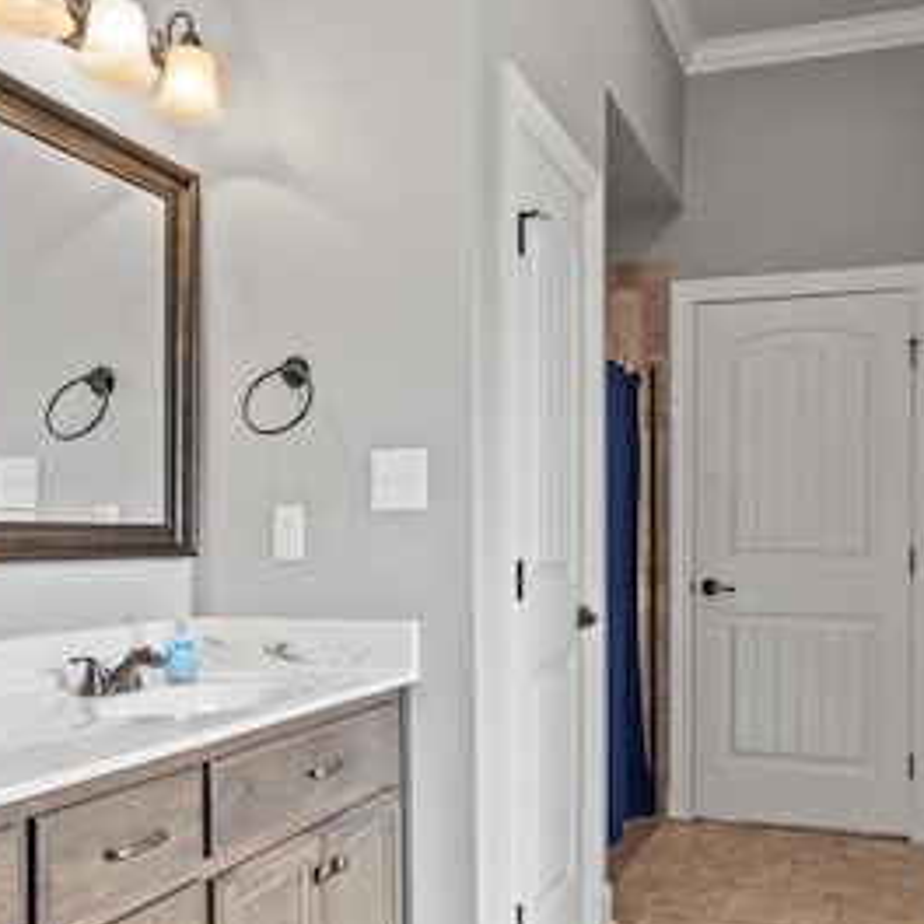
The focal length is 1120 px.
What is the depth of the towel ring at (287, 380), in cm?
237.9
